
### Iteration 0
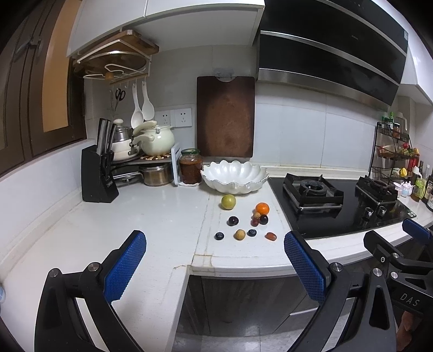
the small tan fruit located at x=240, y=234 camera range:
15.6 inches.
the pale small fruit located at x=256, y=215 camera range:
18.8 inches.
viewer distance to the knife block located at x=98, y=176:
20.7 inches.

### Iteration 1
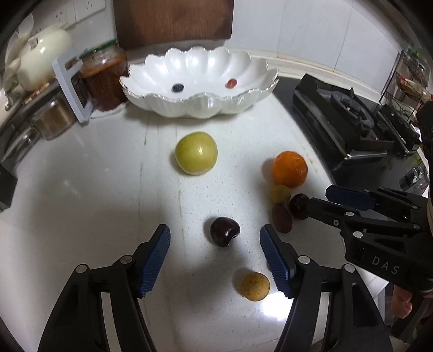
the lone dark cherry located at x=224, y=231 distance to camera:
5.7 inches.

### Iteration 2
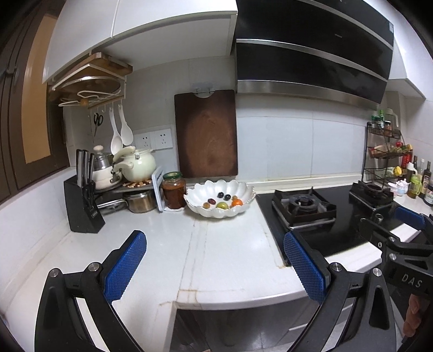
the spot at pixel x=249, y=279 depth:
12.9 inches.
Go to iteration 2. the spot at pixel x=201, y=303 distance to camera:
10.9 inches.
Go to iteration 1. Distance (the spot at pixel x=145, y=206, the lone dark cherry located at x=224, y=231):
3.7 inches.
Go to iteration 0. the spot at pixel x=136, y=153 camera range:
27.8 inches.
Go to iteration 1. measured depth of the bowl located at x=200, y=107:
7.7 inches.
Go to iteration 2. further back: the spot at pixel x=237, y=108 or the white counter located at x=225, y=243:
The spot at pixel x=237, y=108.
